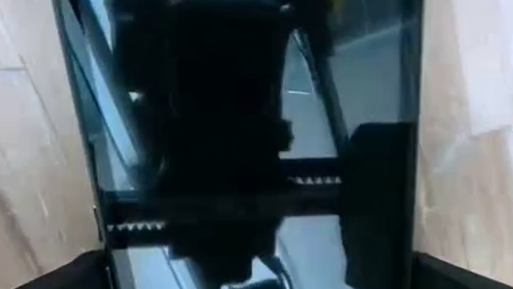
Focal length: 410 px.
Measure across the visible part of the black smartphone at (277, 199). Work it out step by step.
Real size ~ 7.3 cm
Edge pixels: (97, 199), (413, 199)
Size in pixels = 413 - 97 = 316 px
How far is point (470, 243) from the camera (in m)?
0.109
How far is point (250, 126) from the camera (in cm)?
8.8
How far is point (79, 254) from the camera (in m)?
0.112
